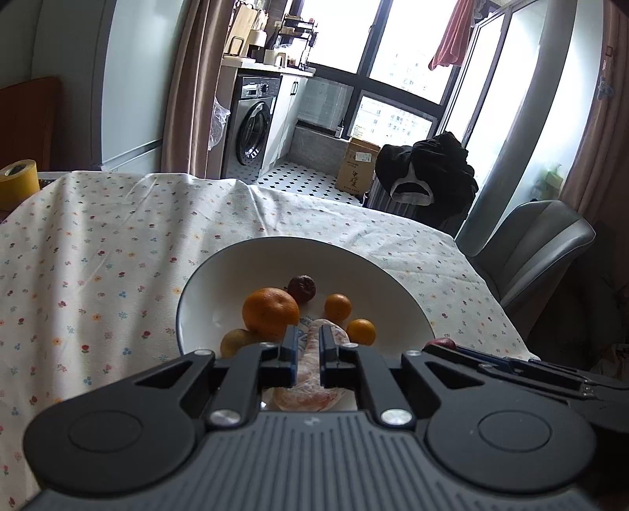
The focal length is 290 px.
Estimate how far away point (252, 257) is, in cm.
26.6
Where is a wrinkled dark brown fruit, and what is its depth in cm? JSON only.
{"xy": [301, 288], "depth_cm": 26.1}
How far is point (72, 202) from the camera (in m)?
0.289
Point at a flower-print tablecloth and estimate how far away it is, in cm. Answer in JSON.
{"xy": [98, 250], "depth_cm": 25.4}
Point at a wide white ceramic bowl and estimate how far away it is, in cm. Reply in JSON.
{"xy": [393, 285], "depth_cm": 28.3}
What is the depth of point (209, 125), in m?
1.122
